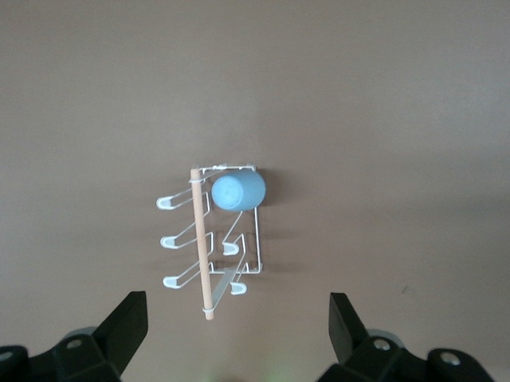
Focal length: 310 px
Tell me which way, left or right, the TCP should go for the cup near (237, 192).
left
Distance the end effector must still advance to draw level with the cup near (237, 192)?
32.0 centimeters
